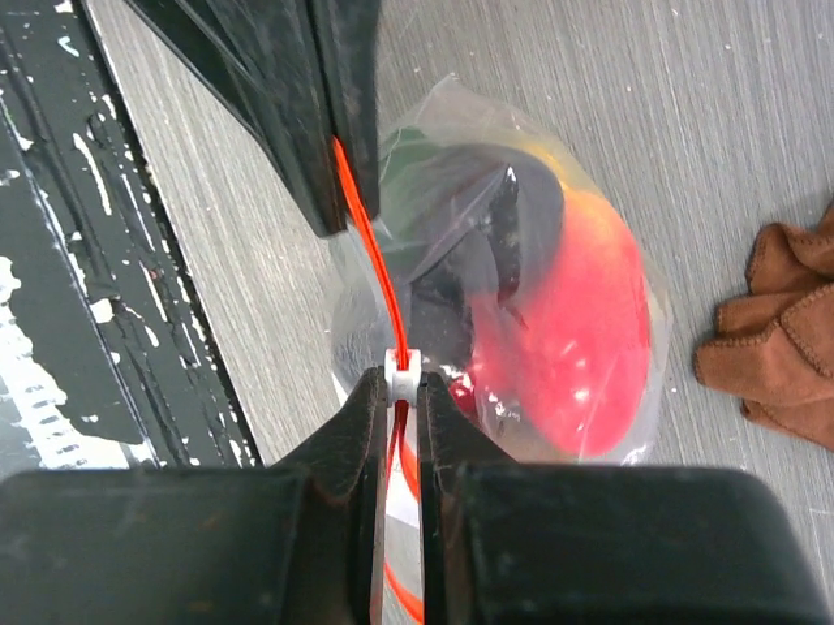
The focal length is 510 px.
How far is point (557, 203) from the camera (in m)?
0.199
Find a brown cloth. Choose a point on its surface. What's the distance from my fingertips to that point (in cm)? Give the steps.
Where the fingertips would meet: pixel (402, 379), depth ≈ 14.9 cm
Brown cloth: pixel (769, 357), depth ≈ 32.2 cm
Ahead = object depth - fingertip depth = 32.2 - 14.9 = 17.3 cm
Right of the fingertips ≈ 23.0 cm
Down from the fingertips ≈ 0.7 cm
Distance = sqrt(ahead^2 + right^2 + down^2) = sqrt(17.3^2 + 23.0^2 + 0.7^2) = 28.8 cm
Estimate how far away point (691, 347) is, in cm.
36.1
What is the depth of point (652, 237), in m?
0.345
